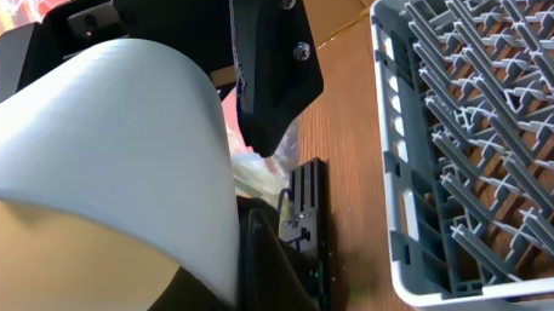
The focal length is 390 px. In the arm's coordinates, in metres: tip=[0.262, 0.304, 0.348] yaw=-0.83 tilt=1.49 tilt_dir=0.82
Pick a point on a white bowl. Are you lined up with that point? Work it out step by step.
White bowl: pixel (78, 163)
Going straight down, the gripper lands at: (229, 245)
Offset right in the picture ~ 0.010 m (as if seen from straight overhead; perspective puts the point's pixel left of the landing spot)
Offset up in the picture ~ -0.013 m (as if seen from straight overhead; perspective puts the point's pixel above the landing spot)
Picture right, in the arm's axes = (cos(yaw), sin(yaw)) = (cos(-0.83), sin(-0.83)) = (0.675, -0.738)
Picture up, in the arm's axes = (-sin(yaw), cos(yaw)) = (0.738, 0.675)
Move = offset right * picture right + offset up * picture up = 0.010 * (0.675, -0.738) + (-0.013) * (0.738, 0.675) = (-0.003, -0.016) m
Goal = tip + move = (0.262, 0.304) + (-0.003, -0.016) = (0.259, 0.288) m
Distance to move = sqrt((-0.003)**2 + (-0.016)**2) = 0.016 m
Lined up (within 0.02 m)? 0.016 < 0.02, so yes
